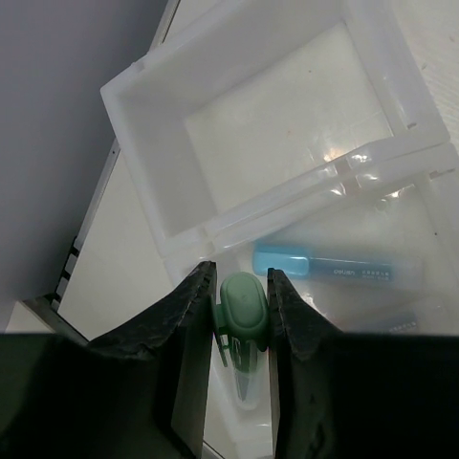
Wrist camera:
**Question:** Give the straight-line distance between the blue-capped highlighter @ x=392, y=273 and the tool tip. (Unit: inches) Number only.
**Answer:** 5.7

